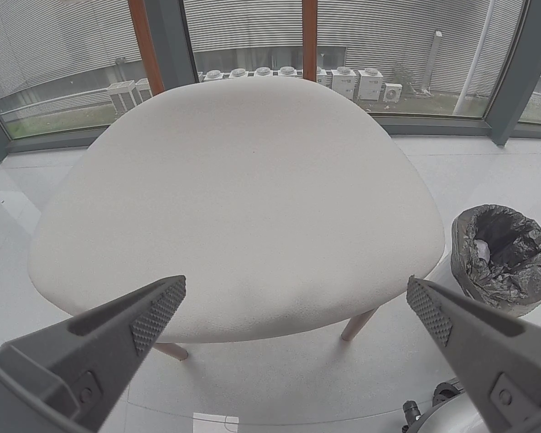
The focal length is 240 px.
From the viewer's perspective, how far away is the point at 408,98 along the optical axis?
2.805 feet

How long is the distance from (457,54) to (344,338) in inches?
43.38

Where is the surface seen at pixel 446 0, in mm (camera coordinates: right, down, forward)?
(625, -732, 466)

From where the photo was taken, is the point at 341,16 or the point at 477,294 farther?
the point at 341,16

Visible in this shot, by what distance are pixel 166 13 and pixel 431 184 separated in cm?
106.5

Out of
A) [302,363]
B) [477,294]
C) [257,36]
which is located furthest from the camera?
[257,36]

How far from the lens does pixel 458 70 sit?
69.9 centimetres

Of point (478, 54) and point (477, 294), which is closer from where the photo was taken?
point (477, 294)

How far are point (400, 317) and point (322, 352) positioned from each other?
8.05 inches

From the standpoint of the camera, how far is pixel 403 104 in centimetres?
88.4

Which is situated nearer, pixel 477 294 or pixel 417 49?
pixel 477 294

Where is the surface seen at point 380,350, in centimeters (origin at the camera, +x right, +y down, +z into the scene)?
(23.9, 31.5, 48.3)

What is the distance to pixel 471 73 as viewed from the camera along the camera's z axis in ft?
2.265

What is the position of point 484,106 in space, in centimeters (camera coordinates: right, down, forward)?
(109.0, -50.2, 82.6)

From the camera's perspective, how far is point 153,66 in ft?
1.172

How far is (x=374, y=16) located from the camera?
0.574m

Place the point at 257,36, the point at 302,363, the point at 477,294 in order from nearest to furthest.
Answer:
the point at 477,294
the point at 302,363
the point at 257,36

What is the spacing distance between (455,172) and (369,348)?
2.477 feet

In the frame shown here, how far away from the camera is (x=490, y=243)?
42.3cm

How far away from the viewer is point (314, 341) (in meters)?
0.512

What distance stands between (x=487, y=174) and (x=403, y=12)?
0.745 meters

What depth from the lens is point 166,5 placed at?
1.585 feet

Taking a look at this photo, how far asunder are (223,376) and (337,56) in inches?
40.59
